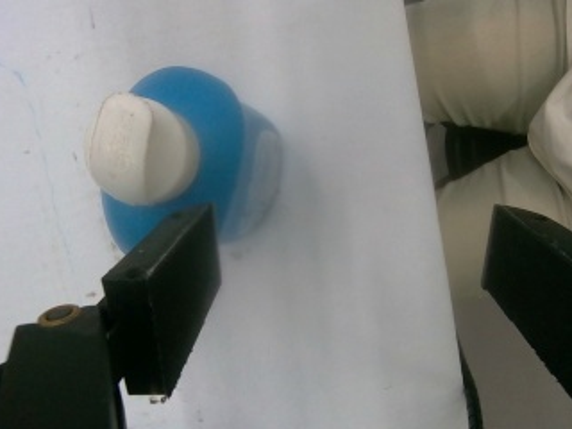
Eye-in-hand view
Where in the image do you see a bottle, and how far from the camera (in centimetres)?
[211, 115], 14.1 centimetres
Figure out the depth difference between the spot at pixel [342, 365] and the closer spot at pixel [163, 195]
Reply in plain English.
The front-to-back separation from the spot at pixel [163, 195] back to the spot at pixel [342, 365] is 19.8 centimetres.
